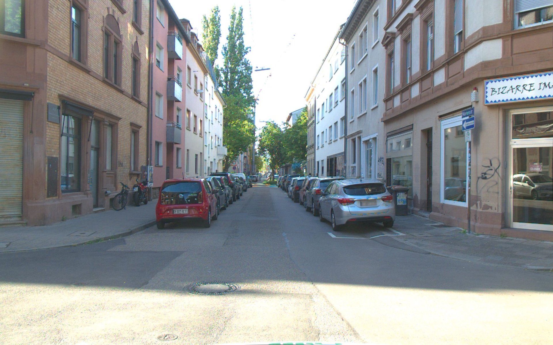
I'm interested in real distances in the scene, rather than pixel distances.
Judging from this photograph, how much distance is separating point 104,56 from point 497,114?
13.8 m

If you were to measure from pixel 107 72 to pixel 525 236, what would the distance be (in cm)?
1570

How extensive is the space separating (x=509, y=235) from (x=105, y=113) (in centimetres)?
1417

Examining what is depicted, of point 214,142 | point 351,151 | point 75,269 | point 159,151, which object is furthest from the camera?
point 214,142

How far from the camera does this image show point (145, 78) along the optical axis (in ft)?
79.6

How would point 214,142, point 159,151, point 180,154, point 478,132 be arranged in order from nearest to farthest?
point 478,132 → point 159,151 → point 180,154 → point 214,142

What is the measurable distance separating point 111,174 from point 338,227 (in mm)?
10122

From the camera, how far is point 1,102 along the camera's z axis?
485 inches

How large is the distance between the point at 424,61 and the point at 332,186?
5899 mm

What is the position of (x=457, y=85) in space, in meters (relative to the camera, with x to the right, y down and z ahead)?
(5.18, -2.36, 13.62)

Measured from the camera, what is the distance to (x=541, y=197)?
14.6 meters

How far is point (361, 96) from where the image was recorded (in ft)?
94.6

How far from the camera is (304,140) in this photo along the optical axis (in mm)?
68642

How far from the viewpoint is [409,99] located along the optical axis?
60.2 ft

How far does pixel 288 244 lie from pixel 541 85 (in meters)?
7.03

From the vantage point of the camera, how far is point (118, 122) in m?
19.5

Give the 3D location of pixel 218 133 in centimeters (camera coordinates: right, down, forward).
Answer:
(-826, -451, 6119)

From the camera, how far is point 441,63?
1514 cm

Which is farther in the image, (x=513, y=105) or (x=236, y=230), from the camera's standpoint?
(x=236, y=230)

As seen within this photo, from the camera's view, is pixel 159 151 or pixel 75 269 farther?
pixel 159 151

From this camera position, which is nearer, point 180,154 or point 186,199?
point 186,199

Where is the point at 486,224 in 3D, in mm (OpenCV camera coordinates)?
(5366, 1357, 12120)

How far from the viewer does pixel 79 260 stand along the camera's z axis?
8.43 metres
